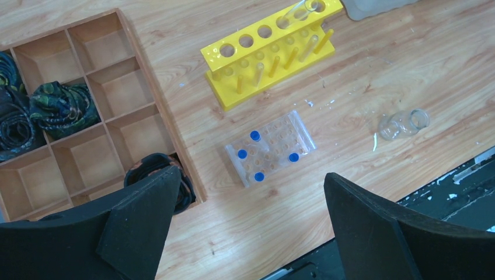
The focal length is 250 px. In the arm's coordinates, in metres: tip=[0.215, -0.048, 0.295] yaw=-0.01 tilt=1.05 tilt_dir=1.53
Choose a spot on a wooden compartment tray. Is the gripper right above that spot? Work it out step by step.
Wooden compartment tray: at (69, 172)
Where the gripper would land: (243, 182)
Offset right in the picture ≈ -0.269 m
Offset up in the picture ≈ 0.009 m
Picture right, in the arm's axes = (cos(yaw), sin(yaw)) = (cos(-0.01), sin(-0.01)) = (1.000, -0.010)
Picture up, in the arm's axes = (-sin(yaw), cos(yaw)) = (0.010, 1.000)
Move = offset right * picture right + offset up * picture up = -0.269 * (1.000, -0.010) + 0.009 * (0.010, 1.000) = (-0.269, 0.012) m
New position = tip + move = (0.215, -0.048) + (-0.269, 0.012) = (-0.054, -0.036) m
Distance to move = sqrt((-0.269)^2 + 0.012^2) = 0.269 m
Lined up (within 0.02 m)? 0.269 >= 0.02, so no
